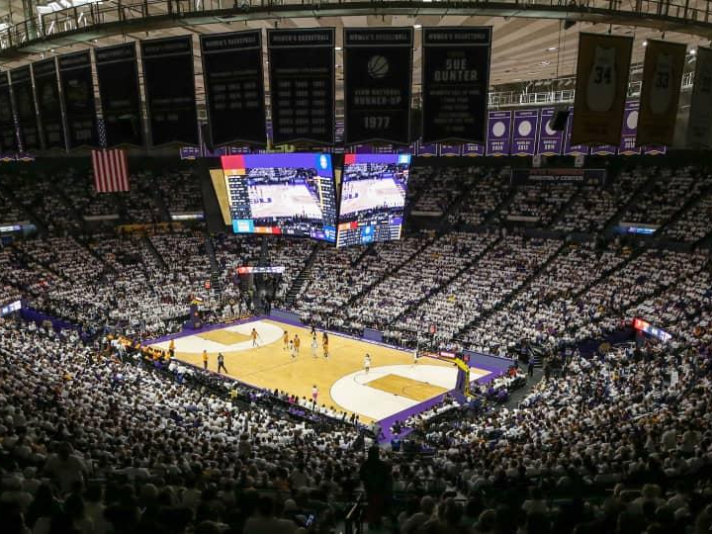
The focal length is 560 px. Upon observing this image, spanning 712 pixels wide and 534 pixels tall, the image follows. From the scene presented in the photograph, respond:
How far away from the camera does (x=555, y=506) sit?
7946mm

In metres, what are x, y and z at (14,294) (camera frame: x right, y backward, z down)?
(-19.70, -31.89, 1.57)

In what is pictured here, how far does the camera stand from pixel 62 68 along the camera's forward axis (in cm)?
1331

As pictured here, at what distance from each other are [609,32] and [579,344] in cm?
1717

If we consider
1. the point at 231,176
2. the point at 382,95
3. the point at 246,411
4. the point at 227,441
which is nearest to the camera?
the point at 382,95

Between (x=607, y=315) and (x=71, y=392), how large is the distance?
24177mm

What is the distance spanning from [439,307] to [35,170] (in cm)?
3596

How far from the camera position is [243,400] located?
76.5 ft

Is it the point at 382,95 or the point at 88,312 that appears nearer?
the point at 382,95

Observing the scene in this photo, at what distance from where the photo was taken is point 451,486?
38.1 ft

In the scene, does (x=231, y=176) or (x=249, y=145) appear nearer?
(x=249, y=145)

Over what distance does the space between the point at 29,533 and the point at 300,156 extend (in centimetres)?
3167

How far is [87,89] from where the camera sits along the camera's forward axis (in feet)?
43.7

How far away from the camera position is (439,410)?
2149 cm

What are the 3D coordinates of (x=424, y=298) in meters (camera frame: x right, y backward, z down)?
(4.21, -34.73, 1.92)

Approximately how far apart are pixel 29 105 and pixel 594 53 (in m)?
13.8

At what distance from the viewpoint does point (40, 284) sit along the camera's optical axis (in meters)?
34.0

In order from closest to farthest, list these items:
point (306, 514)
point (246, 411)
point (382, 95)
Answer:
point (306, 514) → point (382, 95) → point (246, 411)

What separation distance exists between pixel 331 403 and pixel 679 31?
688 inches

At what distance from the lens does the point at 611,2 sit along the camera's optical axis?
1307 cm

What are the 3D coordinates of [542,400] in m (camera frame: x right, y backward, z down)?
(6.66, -20.34, 4.80)

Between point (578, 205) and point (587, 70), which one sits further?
point (578, 205)

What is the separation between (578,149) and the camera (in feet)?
104
